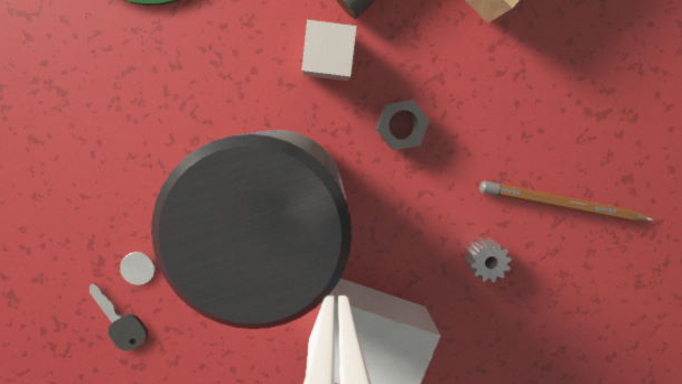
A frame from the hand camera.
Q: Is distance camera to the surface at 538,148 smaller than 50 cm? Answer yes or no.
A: yes
